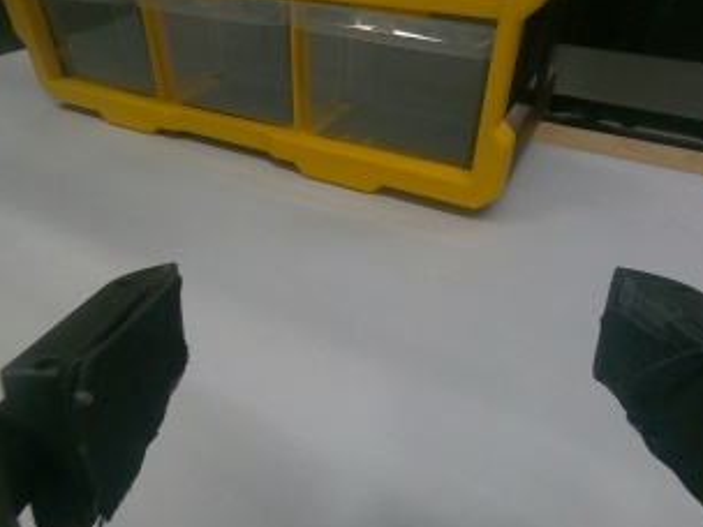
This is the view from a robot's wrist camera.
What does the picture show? A robot gripper's two dark fingers are open over a white surface, with a yellow-framed unit of clear drawers behind them.
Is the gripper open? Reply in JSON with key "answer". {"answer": "yes"}
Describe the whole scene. A white work surface fills most of the view, with two dark gripper fingers reaching in from the left and right. At the back stands a yellow frame holding clear compartments that look like drawers. The area behind it is mostly dark, with a strip of light wood-coloured edge at the right.
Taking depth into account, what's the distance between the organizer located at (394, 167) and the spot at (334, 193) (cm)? 4.4cm.
